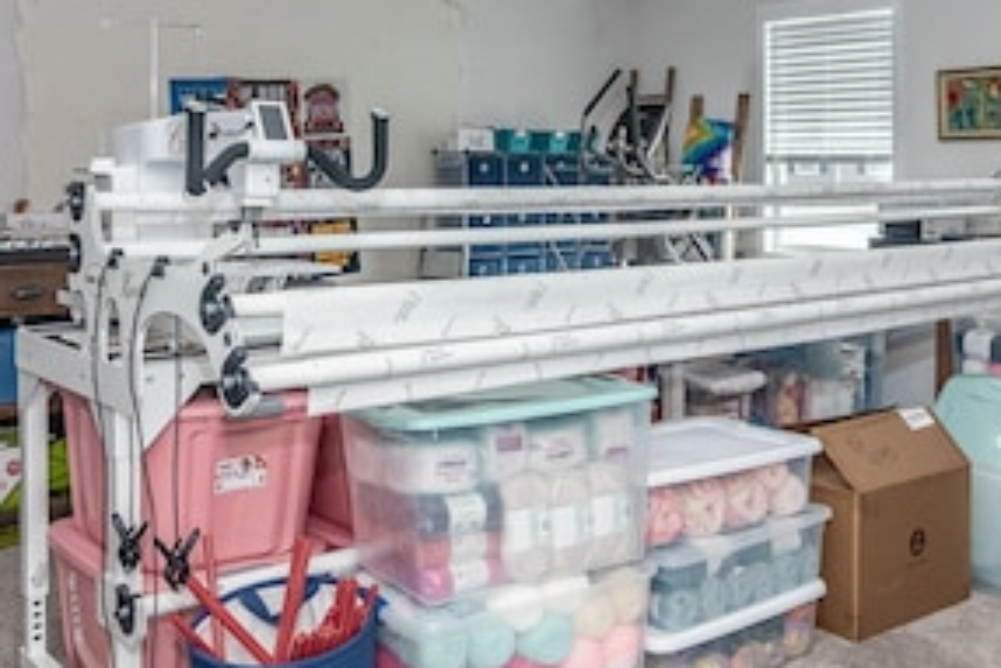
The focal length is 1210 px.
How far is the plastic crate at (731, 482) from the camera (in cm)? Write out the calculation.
Edges: (646, 482), (810, 482)
Real span ≈ 36.4 cm
Span in pixels = 810 - 646 = 164 px
Depth = focal length × real span / span in pixels = 1210 × 36.4 / 164 = 268.6 cm
